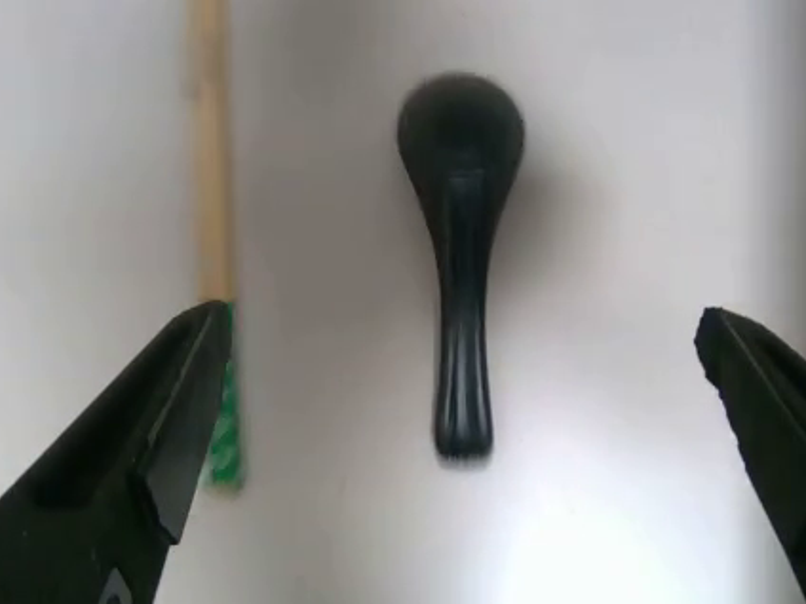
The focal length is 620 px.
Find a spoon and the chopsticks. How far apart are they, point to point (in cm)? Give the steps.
Spoon: pixel (462, 245), depth ≈ 24.8 cm
Chopsticks: pixel (208, 188), depth ≈ 25.7 cm
Offset across the image ≈ 10.8 cm
Depth offset = 25.7 - 24.8 = 0.9 cm
Total distance = sqrt(offset across the image^2 + depth offset^2) = sqrt(10.8^2 + 0.9^2) = 10.8 cm
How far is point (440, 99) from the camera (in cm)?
24.5
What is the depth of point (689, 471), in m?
0.263
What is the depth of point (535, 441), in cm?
26.3
